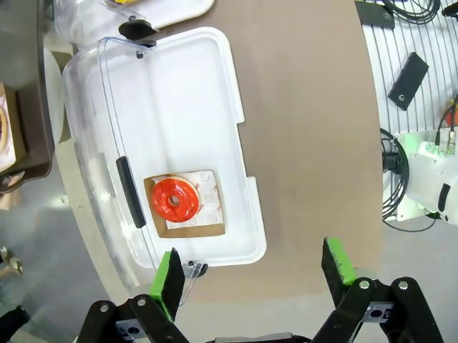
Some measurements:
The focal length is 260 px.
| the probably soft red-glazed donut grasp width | 9.1cm. |
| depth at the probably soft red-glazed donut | 47.7cm. |
